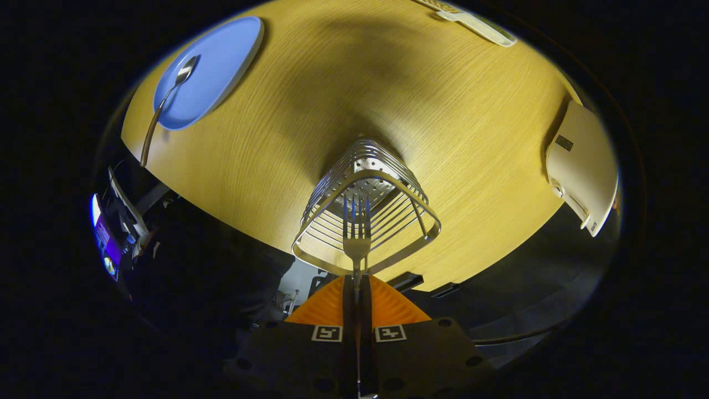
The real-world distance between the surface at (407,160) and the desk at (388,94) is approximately 3.2in.
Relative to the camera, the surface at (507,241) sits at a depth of 10.7in.
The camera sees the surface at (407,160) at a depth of 7.2in.
